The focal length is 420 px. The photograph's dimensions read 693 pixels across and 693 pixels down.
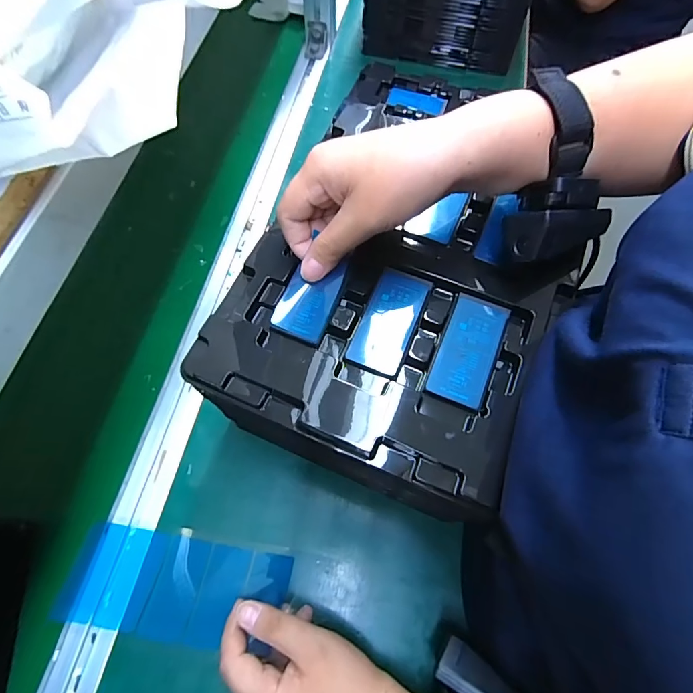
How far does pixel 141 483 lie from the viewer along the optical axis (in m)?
0.390

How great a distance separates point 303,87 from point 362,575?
2.124 feet

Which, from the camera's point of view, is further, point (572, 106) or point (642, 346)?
point (572, 106)

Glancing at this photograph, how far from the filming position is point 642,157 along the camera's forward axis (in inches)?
10.07

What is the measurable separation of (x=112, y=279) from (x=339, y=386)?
390mm

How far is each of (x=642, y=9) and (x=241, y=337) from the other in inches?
40.72

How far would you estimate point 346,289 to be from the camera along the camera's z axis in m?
0.292

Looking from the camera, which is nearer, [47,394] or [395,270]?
[395,270]

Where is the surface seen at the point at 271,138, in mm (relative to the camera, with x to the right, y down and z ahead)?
(-104, -290, 583)

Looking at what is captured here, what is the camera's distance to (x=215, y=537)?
0.361 m

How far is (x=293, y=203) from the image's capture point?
0.842 ft

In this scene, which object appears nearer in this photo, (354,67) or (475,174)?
(475,174)

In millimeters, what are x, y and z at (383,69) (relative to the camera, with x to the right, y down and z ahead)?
(51, -383, 581)

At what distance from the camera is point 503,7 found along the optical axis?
0.561 metres

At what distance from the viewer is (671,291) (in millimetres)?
160

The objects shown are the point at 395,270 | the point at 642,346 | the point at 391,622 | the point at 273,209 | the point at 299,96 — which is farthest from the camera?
the point at 299,96

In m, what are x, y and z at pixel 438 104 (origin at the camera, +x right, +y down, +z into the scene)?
(0.125, -0.329, 0.569)

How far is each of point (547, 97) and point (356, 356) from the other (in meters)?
0.187

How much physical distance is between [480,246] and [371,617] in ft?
1.005

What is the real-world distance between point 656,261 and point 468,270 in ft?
0.451

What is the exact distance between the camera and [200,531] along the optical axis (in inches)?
14.24

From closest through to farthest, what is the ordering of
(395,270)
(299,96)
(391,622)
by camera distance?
(395,270)
(391,622)
(299,96)

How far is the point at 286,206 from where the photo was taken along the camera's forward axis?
260 millimetres
